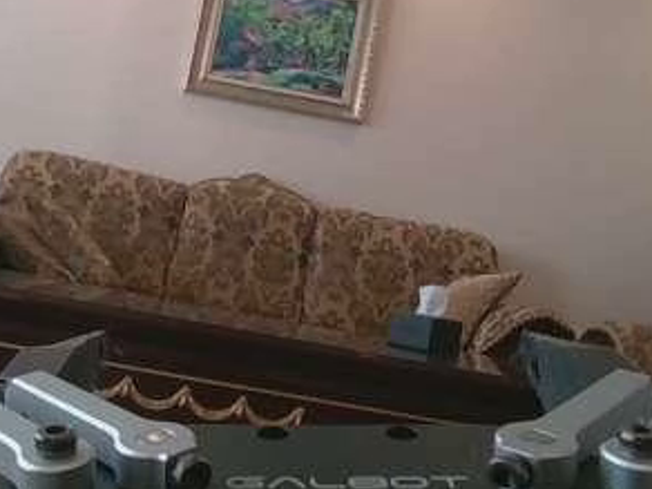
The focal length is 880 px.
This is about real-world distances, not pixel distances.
Distance of pixel column 175, row 195 relative to pixel column 429, row 251? Roughly is fine. 3 ft.
Straight-line distance, pixel column 532, row 197 to pixel column 211, row 190? Roughly is fine. 5 ft.
what depth is pixel column 429, row 251 at
Roughly is fine. 11 ft.
depth of pixel column 175, row 195
Roughly is fine. 11 ft.
Estimate the distance from the camera to pixel column 532, row 197. Roughly is fine. 13 ft.
Tell me the distance from the viewpoint to pixel column 211, row 190. Roughly is fine. 12 ft.
